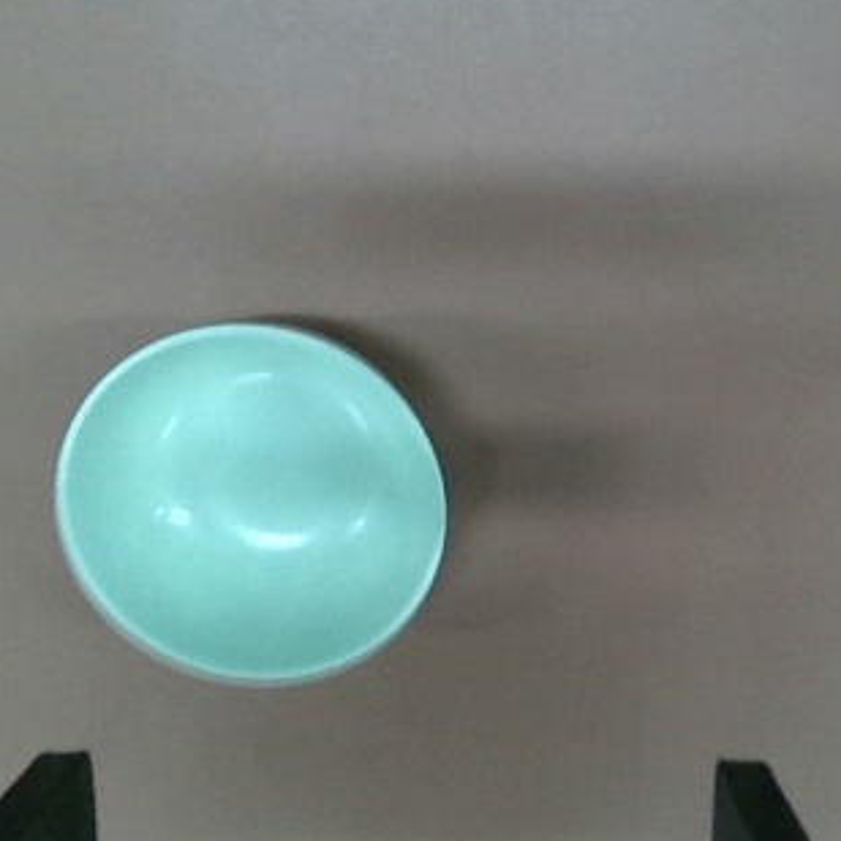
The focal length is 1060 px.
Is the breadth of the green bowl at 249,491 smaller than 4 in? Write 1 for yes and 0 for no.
0
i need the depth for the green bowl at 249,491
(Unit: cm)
41.2
